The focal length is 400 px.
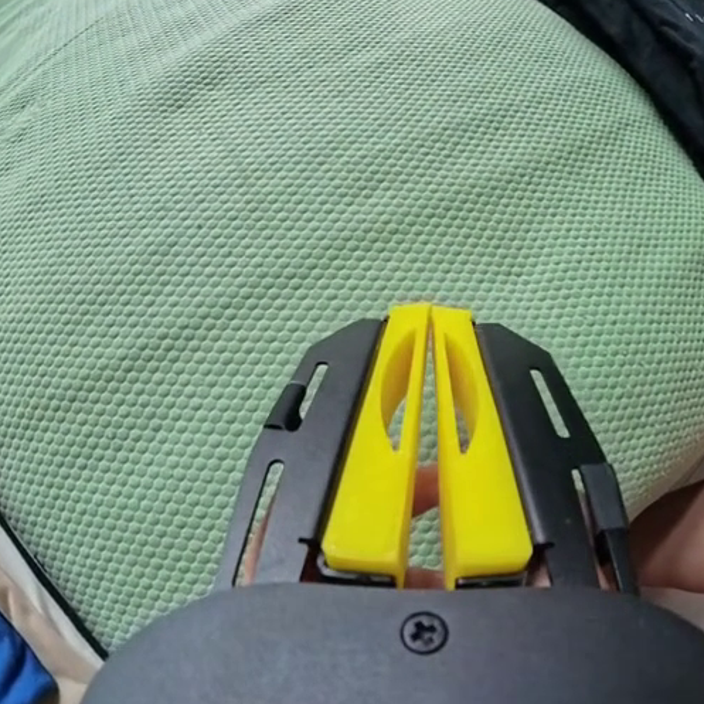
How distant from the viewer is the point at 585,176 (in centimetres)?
20.4

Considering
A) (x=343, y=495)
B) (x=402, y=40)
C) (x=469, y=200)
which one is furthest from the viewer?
(x=402, y=40)

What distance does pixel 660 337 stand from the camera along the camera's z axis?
0.573 feet

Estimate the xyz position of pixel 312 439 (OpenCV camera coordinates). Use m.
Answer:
(-0.009, 0.019, 0.084)

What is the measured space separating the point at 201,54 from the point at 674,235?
0.358 meters

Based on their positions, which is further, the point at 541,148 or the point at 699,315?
the point at 541,148

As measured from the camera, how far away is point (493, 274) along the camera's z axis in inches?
7.50

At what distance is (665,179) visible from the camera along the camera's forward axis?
7.86 inches

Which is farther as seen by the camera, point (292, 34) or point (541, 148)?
point (292, 34)

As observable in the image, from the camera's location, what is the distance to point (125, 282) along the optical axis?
19.2 cm

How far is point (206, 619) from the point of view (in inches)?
2.07

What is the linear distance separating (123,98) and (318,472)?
29.9 cm

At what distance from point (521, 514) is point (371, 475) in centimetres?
3.0

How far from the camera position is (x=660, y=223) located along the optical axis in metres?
0.191

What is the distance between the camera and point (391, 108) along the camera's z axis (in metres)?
0.221

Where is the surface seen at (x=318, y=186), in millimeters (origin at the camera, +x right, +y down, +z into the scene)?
(-21, -90, 207)

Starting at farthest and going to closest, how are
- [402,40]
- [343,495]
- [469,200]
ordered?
[402,40], [469,200], [343,495]

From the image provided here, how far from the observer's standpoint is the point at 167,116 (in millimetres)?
225

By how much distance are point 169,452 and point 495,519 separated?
15.6cm

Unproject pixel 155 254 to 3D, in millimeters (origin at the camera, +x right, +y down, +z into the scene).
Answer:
(-106, -49, 196)

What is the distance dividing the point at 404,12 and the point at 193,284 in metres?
0.276

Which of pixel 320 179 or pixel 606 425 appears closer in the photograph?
pixel 606 425

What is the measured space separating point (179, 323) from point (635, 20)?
15.56 inches
